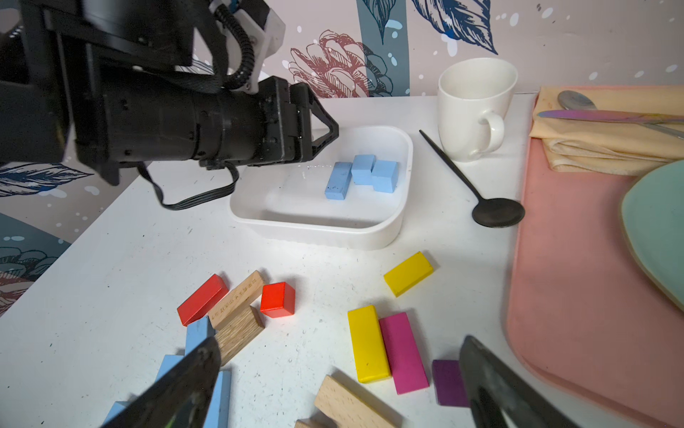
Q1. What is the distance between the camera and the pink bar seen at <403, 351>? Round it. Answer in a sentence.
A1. The camera is 0.22 m from the pink bar seen at <403, 351>.

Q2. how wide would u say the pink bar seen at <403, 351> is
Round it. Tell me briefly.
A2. 0.03 m or so.

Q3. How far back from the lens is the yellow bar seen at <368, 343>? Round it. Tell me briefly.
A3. About 0.22 m from the camera.

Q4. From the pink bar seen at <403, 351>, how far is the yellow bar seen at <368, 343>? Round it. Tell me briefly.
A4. ~0.03 m

